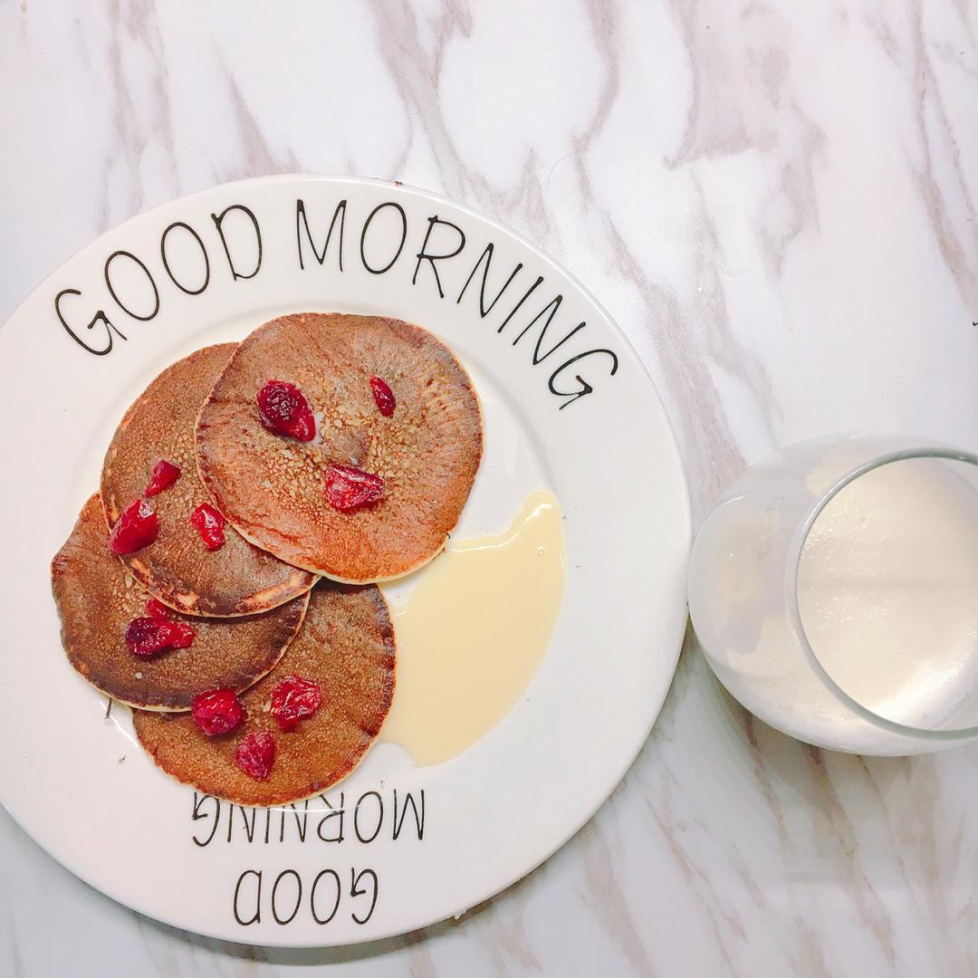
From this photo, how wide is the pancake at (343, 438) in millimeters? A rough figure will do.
88 millimetres
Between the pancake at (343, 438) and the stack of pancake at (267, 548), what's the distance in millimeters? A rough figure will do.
Roughly 42 millimetres.
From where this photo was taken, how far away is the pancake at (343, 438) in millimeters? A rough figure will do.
383 millimetres, roughly.
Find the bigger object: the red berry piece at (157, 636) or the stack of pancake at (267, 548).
I'd go with the stack of pancake.
